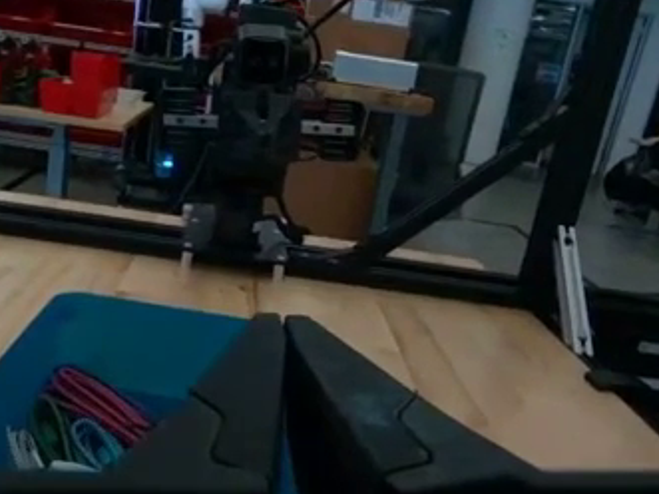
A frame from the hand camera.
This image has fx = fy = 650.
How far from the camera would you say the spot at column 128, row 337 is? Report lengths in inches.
17 in

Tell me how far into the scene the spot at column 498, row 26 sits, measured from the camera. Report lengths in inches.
193 in

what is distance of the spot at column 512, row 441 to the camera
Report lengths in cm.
51 cm

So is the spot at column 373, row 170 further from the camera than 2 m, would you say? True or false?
True

